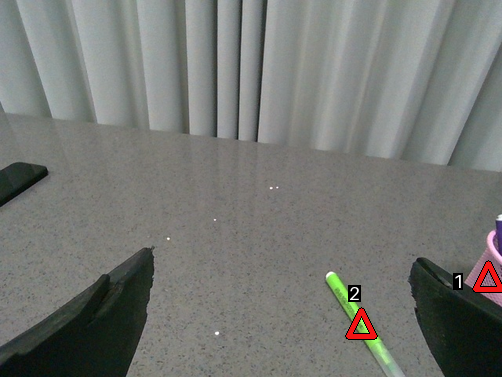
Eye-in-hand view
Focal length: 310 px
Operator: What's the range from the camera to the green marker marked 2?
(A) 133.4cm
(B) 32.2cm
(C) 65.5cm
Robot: B
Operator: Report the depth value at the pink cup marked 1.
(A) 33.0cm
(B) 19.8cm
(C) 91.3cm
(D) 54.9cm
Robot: A
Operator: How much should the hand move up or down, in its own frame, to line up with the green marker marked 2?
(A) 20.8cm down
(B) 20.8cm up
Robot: A
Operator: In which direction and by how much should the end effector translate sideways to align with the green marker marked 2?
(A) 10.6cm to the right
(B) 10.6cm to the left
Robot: A
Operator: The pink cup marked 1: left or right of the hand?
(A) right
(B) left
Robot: A
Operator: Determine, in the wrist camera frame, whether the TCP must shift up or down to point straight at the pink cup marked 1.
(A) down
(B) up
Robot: A
